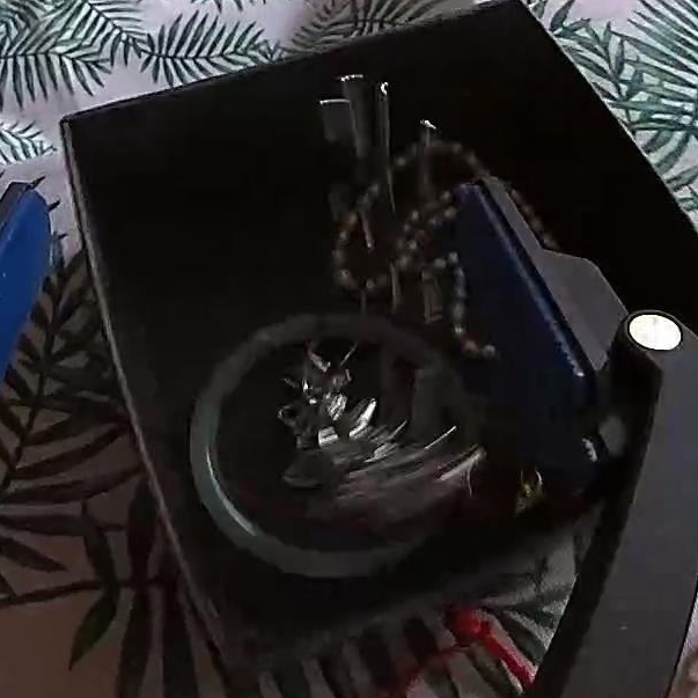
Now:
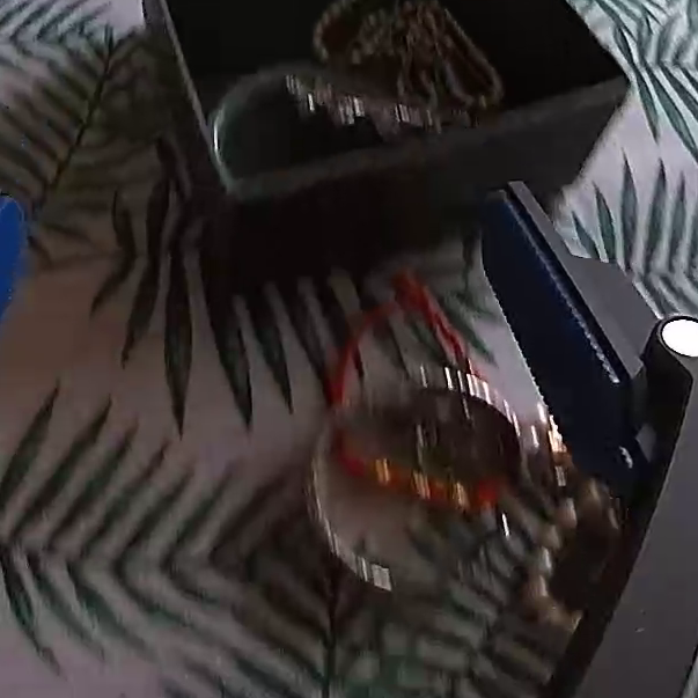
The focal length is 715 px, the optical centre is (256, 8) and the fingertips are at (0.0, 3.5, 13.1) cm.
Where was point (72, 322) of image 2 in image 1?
[50, 672]
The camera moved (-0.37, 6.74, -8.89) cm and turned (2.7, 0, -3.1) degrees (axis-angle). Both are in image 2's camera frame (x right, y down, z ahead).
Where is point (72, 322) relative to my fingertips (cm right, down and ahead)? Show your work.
In image 1: (50, 672)
Lens distortion: too large to triangulate
Depth by eye ~ 19.0 cm
Right of the camera ~ -5.4 cm
Down from the camera ~ 9.2 cm
From the fingertips = (right, down, depth) - fingertips = (-5.4, 9.2, 19.0) - (0.0, 3.5, 13.1) = (-5.4, 5.7, 5.9) cm
Between the fingers? no
